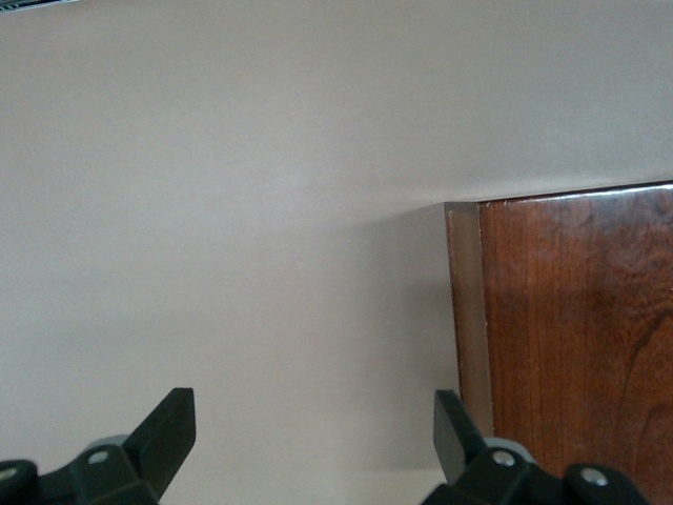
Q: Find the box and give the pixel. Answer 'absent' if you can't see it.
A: (578, 337)
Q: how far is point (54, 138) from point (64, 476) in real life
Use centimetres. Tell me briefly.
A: 69.7 cm or so.
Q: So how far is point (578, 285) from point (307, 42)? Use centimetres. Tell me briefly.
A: Just about 46.9 cm.
